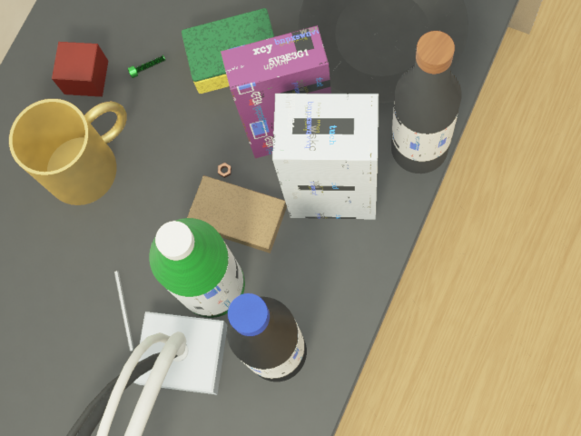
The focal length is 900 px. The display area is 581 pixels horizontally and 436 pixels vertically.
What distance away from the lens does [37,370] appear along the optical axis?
3.009ft

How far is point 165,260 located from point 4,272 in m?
0.27

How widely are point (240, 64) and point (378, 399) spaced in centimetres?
98.9

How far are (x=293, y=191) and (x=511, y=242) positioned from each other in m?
0.95

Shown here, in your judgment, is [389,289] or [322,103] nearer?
[322,103]

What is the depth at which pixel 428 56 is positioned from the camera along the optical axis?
0.72 metres

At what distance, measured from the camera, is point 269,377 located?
0.85 metres

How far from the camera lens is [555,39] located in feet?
5.91

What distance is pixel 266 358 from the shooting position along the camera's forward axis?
750 millimetres

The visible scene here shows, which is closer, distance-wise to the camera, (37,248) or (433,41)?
(433,41)

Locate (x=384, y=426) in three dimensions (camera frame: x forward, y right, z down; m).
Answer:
(1.626, 0.169, 0.376)

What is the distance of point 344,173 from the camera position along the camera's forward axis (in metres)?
0.79

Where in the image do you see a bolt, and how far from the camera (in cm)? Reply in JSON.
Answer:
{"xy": [145, 66], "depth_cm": 99.0}

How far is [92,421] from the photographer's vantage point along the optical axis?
2.500 feet

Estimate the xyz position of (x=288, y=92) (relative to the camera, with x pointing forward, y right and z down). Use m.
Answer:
(0.819, -0.002, -0.114)

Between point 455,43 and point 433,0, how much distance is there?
60 millimetres

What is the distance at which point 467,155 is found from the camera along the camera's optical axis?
1750 mm

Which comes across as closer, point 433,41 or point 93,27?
point 433,41
